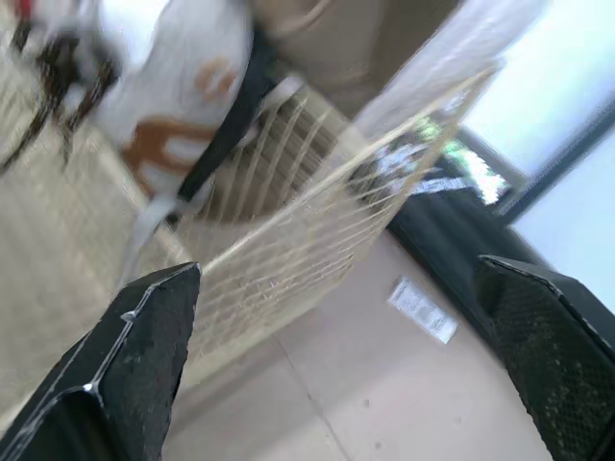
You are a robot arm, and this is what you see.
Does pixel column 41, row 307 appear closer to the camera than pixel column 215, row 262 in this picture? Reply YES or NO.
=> NO
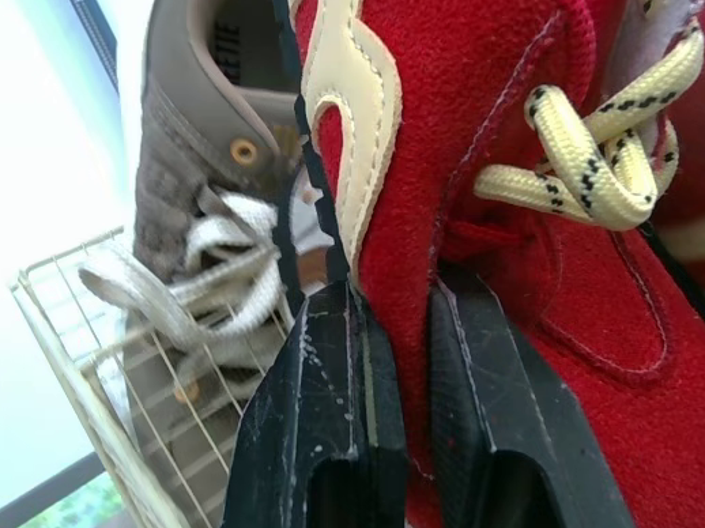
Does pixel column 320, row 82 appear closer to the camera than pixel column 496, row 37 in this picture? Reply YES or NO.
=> NO
